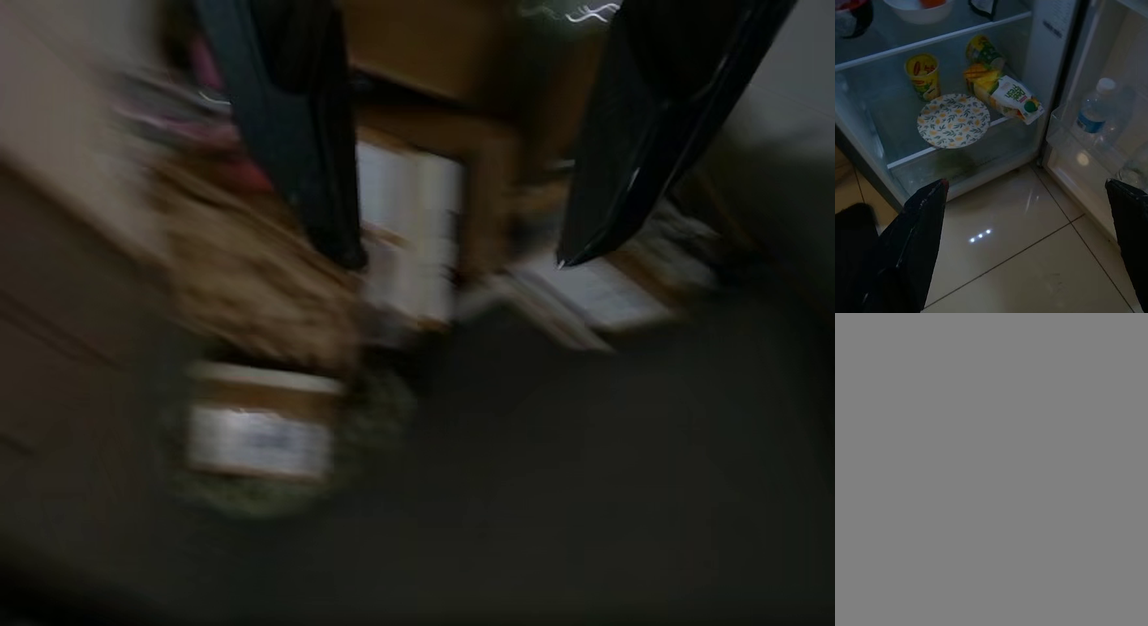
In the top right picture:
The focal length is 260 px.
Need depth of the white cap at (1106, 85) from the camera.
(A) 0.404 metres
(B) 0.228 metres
(A)
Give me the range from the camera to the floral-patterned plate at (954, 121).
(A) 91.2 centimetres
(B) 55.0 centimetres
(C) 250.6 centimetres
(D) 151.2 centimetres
(B)
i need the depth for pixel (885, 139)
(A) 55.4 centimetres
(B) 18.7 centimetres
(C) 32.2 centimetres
(A)
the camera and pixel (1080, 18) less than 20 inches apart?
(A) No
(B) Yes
(B)
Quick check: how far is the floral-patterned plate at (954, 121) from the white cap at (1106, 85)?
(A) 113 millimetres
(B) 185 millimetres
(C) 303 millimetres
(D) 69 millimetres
(C)
